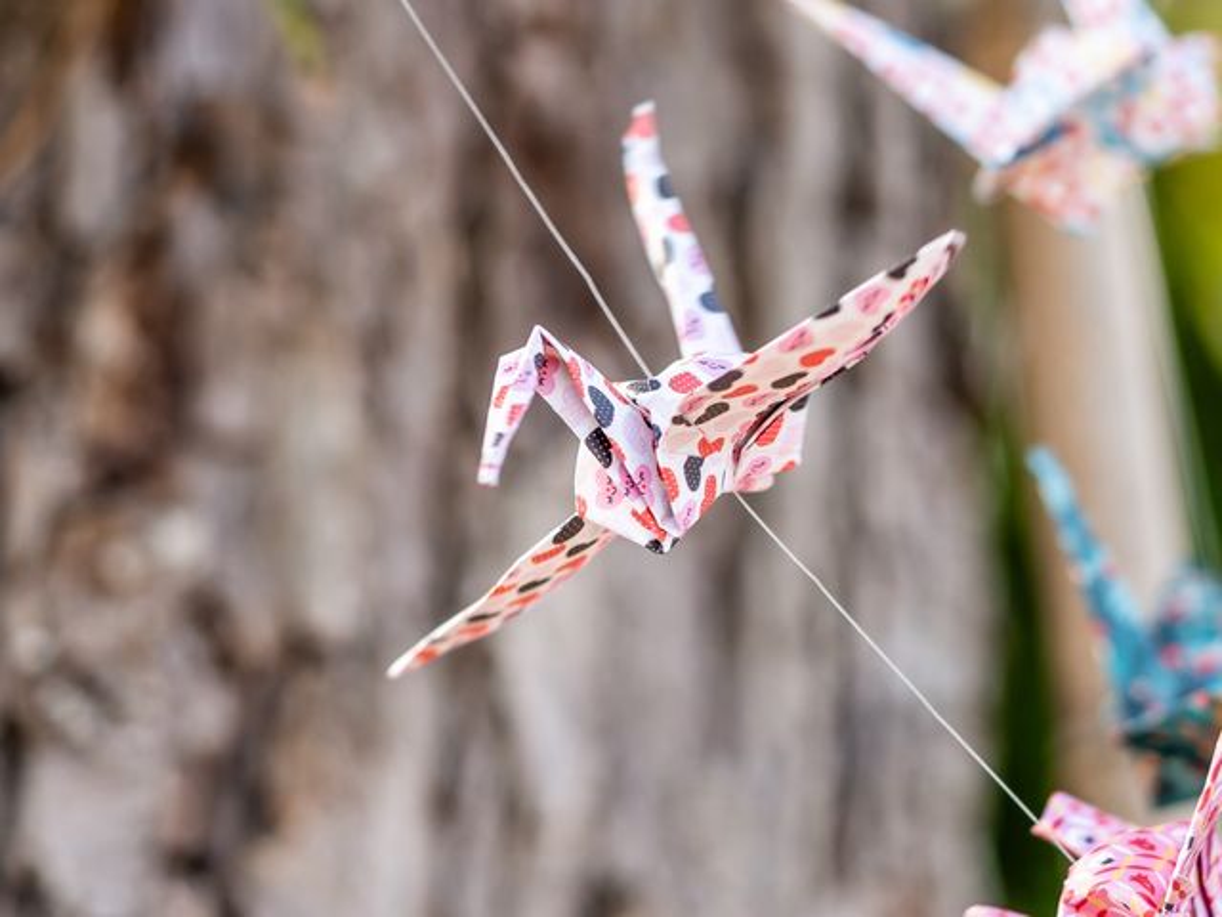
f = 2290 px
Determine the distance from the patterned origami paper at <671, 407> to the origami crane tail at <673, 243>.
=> Approx. 4.8 centimeters
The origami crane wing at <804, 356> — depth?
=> Approx. 36.4 centimeters
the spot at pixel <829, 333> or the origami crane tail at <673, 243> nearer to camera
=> The spot at pixel <829, 333>
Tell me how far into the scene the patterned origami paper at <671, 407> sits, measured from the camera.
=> Approx. 38.2 centimeters
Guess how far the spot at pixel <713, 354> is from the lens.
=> Approx. 39.9 centimeters
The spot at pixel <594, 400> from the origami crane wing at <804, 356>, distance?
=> Approx. 3.6 centimeters
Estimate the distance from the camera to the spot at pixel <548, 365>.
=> Approx. 37.6 centimeters
